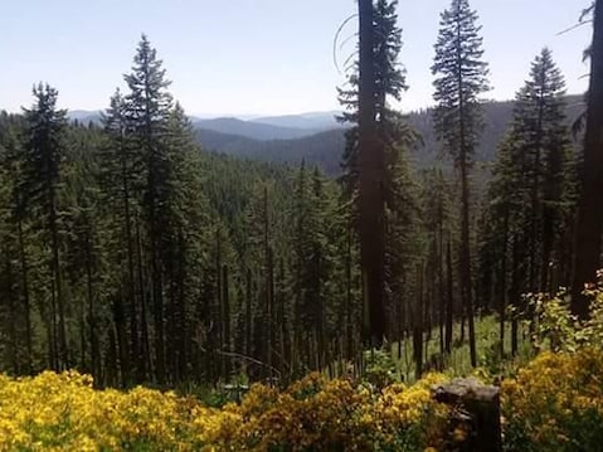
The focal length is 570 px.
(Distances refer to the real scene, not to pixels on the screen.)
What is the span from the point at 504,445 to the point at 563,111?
82.3 ft

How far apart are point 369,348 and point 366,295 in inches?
33.4

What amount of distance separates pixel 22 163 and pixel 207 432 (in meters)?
24.6

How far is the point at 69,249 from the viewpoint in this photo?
34.1 m

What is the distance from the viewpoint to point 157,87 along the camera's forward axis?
2404 centimetres

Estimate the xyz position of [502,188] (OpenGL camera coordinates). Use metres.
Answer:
(10.17, 1.91, -29.27)

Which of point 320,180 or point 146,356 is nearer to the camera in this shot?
point 146,356

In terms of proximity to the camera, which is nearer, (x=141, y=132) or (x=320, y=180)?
(x=141, y=132)

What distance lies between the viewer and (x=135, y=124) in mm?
24269

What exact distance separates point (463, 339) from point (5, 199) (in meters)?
25.1

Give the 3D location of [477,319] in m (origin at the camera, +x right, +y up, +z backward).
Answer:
(12.16, -6.44, -39.94)

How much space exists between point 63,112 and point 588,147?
73.2 ft

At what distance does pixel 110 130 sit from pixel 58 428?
22.5 meters

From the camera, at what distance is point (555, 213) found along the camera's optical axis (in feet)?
98.8

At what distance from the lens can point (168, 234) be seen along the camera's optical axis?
26.6 meters

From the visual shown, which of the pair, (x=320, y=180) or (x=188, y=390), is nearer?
(x=188, y=390)

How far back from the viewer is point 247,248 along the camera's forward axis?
238 feet

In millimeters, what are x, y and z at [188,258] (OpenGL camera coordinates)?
(-5926, -1710, -29689)

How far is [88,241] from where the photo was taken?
104ft

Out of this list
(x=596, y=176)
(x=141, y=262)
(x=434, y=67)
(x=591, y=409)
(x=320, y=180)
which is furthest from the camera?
(x=320, y=180)

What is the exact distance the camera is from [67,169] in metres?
26.1

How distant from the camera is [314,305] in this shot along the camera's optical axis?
127ft

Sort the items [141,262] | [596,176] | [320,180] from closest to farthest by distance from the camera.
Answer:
[596,176]
[141,262]
[320,180]
